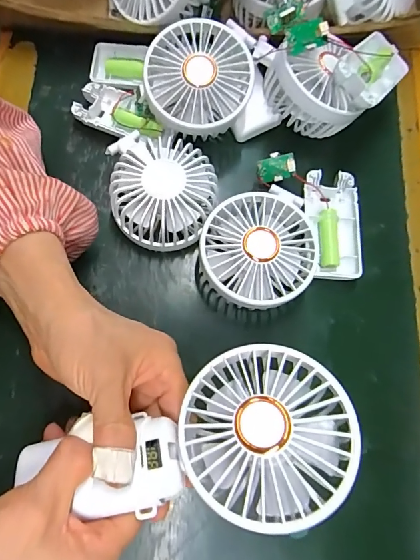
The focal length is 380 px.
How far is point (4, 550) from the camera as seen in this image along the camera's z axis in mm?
158

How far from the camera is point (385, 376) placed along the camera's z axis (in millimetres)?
307

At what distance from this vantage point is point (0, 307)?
0.294m

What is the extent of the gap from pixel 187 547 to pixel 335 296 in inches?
8.55

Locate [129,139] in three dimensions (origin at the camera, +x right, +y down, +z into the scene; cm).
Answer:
(-6.8, -11.6, 30.7)

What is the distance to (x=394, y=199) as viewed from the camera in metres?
0.348

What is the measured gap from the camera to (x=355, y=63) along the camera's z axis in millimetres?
306

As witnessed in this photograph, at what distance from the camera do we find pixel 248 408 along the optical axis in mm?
192

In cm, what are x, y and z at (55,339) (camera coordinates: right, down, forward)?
(-8.5, 3.2, 20.0)

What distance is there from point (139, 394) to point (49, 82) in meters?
0.304

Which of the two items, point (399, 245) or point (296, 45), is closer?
point (296, 45)

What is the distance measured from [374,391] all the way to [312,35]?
0.908 feet

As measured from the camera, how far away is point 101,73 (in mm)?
345

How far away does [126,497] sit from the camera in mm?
193

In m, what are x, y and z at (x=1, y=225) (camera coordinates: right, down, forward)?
(-0.129, -0.033, 0.222)

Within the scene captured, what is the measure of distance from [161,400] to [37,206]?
14.3 centimetres

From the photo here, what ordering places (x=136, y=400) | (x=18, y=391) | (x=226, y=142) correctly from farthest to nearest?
(x=226, y=142) > (x=18, y=391) > (x=136, y=400)

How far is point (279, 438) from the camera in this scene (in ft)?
0.604

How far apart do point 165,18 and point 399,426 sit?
0.379 m

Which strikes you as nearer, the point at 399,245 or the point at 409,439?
the point at 409,439

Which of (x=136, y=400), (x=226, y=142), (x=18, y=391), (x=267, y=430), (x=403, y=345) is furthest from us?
(x=226, y=142)

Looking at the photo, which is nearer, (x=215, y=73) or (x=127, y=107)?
(x=215, y=73)

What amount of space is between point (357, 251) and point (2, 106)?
295 mm
